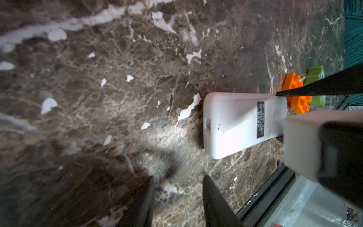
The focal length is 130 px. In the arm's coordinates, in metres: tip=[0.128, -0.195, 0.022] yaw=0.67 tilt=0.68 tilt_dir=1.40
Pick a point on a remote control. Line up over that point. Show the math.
Remote control: pixel (235, 125)
Spot straight below the gripper: (167, 174)
Offset right in the image ≈ 0.060 m
Offset up in the image ≈ 0.035 m
Image right, in the arm's axes = (cos(yaw), sin(yaw)) = (cos(0.67), sin(0.67)) = (0.784, 0.621)
Image up, in the arm's axes = (-sin(yaw), cos(yaw)) = (-0.621, 0.784)
Move = offset right × image right + offset up × image up = 0.060 × (0.784, 0.621) + 0.035 × (-0.621, 0.784) = (0.025, 0.065) m
Target = tip + move = (0.128, -0.195) + (0.025, 0.065) = (0.153, -0.130) m
Distance to move = √(0.025² + 0.065²) = 0.070 m
Lined up to begin with (within 0.02 m)? 0.070 ≥ 0.02, so no
